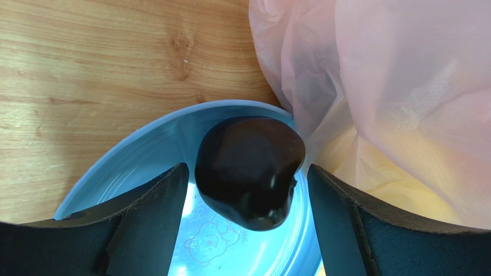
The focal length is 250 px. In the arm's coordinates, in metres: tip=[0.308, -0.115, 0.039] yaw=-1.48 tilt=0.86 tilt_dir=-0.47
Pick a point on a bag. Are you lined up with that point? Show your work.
Bag: at (376, 65)
Spot straight below the gripper: (247, 171)
Offset right in the image ≈ 0.022 m
Offset up in the image ≈ 0.058 m
Image right, in the arm's axes = (cos(yaw), sin(yaw)) = (cos(-1.48), sin(-1.48)) = (0.091, -0.996)
Image up, in the arm's axes = (-sin(yaw), cos(yaw)) = (0.996, 0.091)
Move = offset right × image right + offset up × image up = 0.022 × (0.091, -0.996) + 0.058 × (0.996, 0.091) = (0.060, -0.017) m
New position = tip + move = (0.308, -0.115) + (0.060, -0.017) = (0.368, -0.132) m
Length of the move = √(0.060² + (-0.017)²) = 0.062 m
Lined up (within 0.02 m)? 0.062 ≥ 0.02, so no
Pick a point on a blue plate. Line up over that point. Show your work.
Blue plate: at (220, 249)
Spot straight below the gripper: (247, 171)
Offset right in the image ≈ -0.003 m
Offset up in the image ≈ -0.069 m
Image right, in the arm's axes = (cos(yaw), sin(yaw)) = (cos(-1.48), sin(-1.48)) = (0.091, -0.996)
Image up, in the arm's axes = (-sin(yaw), cos(yaw)) = (0.996, 0.091)
Move = offset right × image right + offset up × image up = -0.003 × (0.091, -0.996) + (-0.069) × (0.996, 0.091) = (-0.069, -0.003) m
New position = tip + move = (0.308, -0.115) + (-0.069, -0.003) = (0.239, -0.118) m
Length of the move = √((-0.069)² + (-0.003)²) = 0.069 m
Already lined up (within 0.02 m)? 0.069 ≥ 0.02, so no
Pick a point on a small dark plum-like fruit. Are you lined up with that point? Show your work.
Small dark plum-like fruit: at (251, 151)
Spot straight below the gripper: (247, 171)
Offset right in the image ≈ -0.013 m
Offset up in the image ≈ 0.018 m
Image right, in the arm's axes = (cos(yaw), sin(yaw)) = (cos(-1.48), sin(-1.48)) = (0.091, -0.996)
Image up, in the arm's axes = (-sin(yaw), cos(yaw)) = (0.996, 0.091)
Move = offset right × image right + offset up × image up = -0.013 × (0.091, -0.996) + 0.018 × (0.996, 0.091) = (0.017, 0.015) m
New position = tip + move = (0.308, -0.115) + (0.017, 0.015) = (0.325, -0.100) m
Length of the move = √(0.017² + 0.015²) = 0.023 m
Lined up (within 0.02 m)? 0.023 ≥ 0.02, so no
